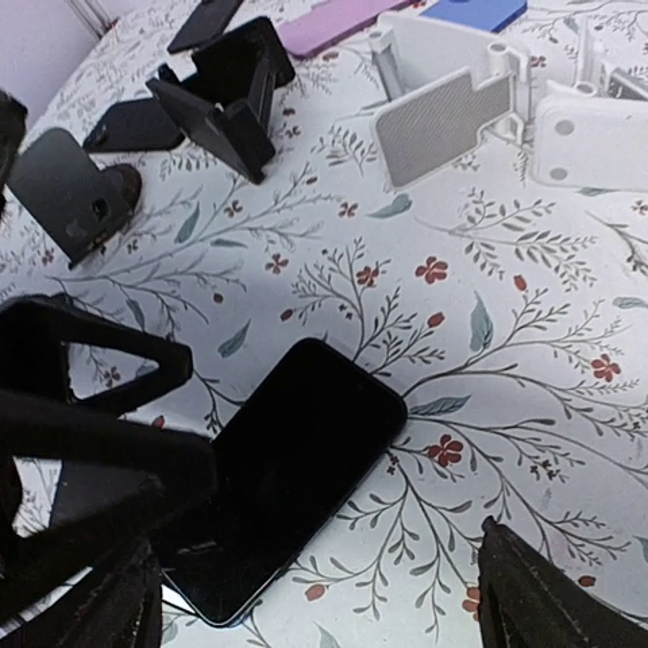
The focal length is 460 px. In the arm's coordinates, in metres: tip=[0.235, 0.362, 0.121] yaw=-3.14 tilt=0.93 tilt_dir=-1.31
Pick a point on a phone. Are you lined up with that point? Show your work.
Phone: pixel (320, 419)
Going straight down, the gripper lands at: (398, 537)
Error right in the picture ≈ -0.034 m
Error up in the picture ≈ 0.059 m
Picture right, in the arm's axes = (cos(yaw), sin(yaw)) = (cos(-3.14), sin(-3.14)) = (-1.000, -0.002)
Picture up, in the arm's axes = (-sin(yaw), cos(yaw)) = (0.002, -1.000)
Move = error right · picture right + error up · picture up = -0.034 · (-1.000, -0.002) + 0.059 · (0.002, -1.000) = (0.034, -0.059) m
Goal = tip + move = (0.235, 0.362) + (0.034, -0.059) = (0.269, 0.303) m
Length of the move = √(0.034² + (-0.059)²) = 0.068 m
Lined up (within 0.02 m)? 0.068 ≥ 0.02, so no
